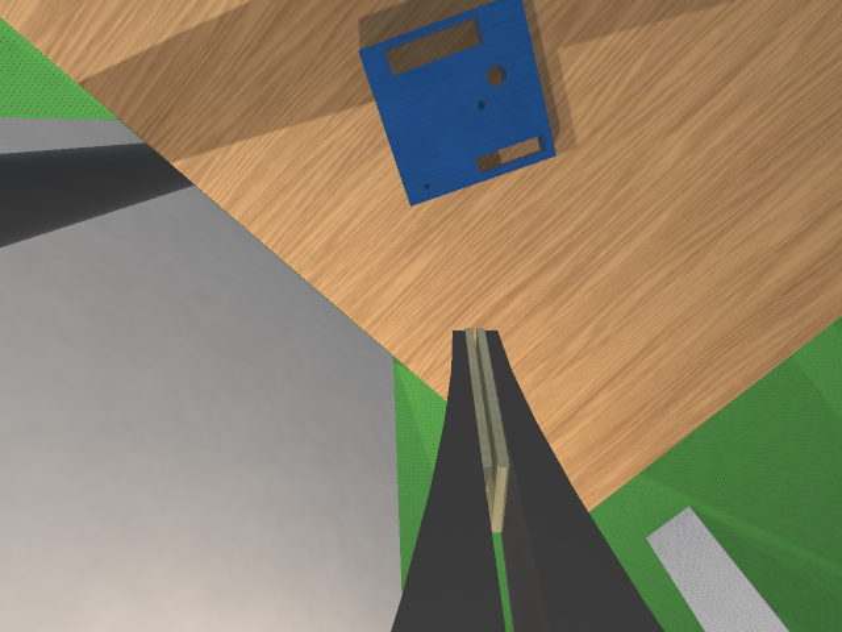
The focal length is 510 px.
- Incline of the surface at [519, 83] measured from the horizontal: 0 degrees
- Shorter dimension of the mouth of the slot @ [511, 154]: 0.5 inches
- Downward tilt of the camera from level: 69 degrees
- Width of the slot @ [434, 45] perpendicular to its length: 0.8 inches
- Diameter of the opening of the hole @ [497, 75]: 0.6 inches
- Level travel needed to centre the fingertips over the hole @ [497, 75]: 4.4 inches
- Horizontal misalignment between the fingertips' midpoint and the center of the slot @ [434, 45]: 4.3 inches
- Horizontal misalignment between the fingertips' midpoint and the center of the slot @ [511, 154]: 3.5 inches
